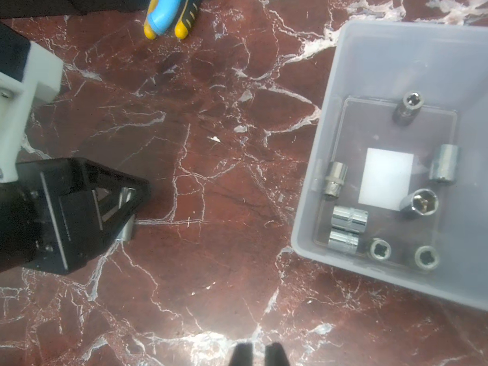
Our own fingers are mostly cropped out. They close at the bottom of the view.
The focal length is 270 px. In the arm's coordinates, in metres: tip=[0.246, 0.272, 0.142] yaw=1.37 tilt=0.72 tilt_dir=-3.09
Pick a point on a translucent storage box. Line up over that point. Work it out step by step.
Translucent storage box: at (437, 33)
Where the gripper would land: (292, 310)
Gap right in the image ≈ 0.099 m
Gap up in the image ≈ 0.160 m
Image right, in the arm's axes = (cos(yaw), sin(yaw)) = (cos(1.37), sin(1.37)) = (0.199, 0.980)
Image up, in the arm's axes = (-sin(yaw), cos(yaw)) = (-0.980, 0.199)
Move = gap right × image right + gap up × image up = 0.099 × (0.199, 0.980) + 0.160 × (-0.980, 0.199) = (-0.137, 0.129) m
New position = tip + move = (0.246, 0.272) + (-0.137, 0.129) = (0.109, 0.401) m
Length of the move = √((-0.137)² + 0.129²) = 0.188 m
Lined up before the move (within 0.02 m)? 0.188 ≥ 0.02, so no
